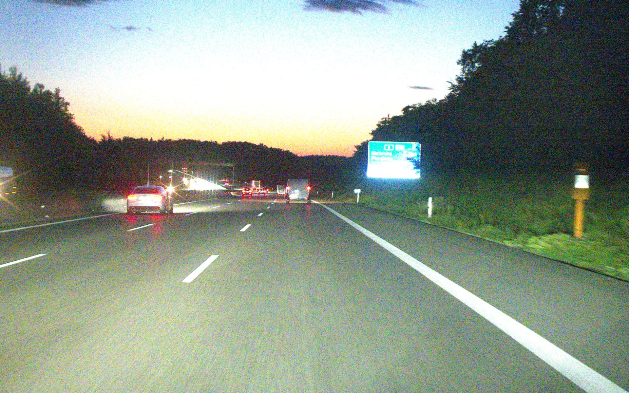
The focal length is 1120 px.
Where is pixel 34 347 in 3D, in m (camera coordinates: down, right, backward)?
(1.38, -2.50, -10.08)

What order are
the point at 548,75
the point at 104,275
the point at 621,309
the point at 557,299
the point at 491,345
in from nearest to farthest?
the point at 491,345 < the point at 621,309 < the point at 557,299 < the point at 104,275 < the point at 548,75

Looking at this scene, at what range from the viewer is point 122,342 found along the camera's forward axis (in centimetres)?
1043

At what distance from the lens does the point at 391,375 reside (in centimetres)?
882

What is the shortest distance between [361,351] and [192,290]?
228 inches

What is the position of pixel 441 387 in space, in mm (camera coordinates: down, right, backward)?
(1441, 954, -8329)

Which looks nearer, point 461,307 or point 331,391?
point 331,391

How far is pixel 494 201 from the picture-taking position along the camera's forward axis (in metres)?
55.1

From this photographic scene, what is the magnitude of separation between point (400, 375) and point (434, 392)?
0.61 meters

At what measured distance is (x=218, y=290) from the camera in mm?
15493

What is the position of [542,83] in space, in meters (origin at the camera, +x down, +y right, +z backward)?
(-4.80, 10.15, -49.66)

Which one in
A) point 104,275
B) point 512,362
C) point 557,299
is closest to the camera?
point 512,362

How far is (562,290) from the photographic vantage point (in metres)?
15.8

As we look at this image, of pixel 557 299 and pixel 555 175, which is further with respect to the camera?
pixel 555 175

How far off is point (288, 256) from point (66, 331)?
11.4m

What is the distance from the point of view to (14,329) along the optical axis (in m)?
11.3

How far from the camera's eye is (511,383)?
8596 millimetres

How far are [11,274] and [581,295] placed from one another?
881 cm

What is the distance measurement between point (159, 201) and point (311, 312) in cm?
3794

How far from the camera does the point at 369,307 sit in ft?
44.2

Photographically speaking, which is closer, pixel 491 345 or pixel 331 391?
pixel 331 391

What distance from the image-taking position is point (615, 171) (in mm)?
39830

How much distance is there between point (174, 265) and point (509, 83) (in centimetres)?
3286
